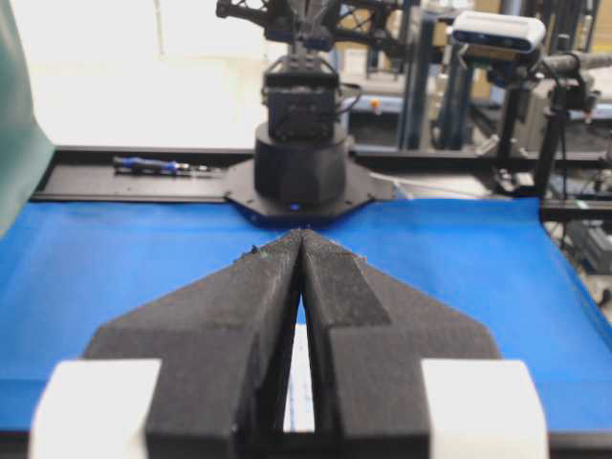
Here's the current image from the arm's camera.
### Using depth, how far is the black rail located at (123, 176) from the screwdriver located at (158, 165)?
5.0 centimetres.

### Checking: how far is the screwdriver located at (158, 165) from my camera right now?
86.4 centimetres.

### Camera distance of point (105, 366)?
6.0 centimetres.

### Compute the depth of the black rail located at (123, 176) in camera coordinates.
85.9 centimetres.

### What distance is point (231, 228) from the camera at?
73.6 centimetres.

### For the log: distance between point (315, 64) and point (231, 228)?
21.8 centimetres.

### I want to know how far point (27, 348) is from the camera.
9.1 centimetres.

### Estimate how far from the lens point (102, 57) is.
412.3 centimetres.

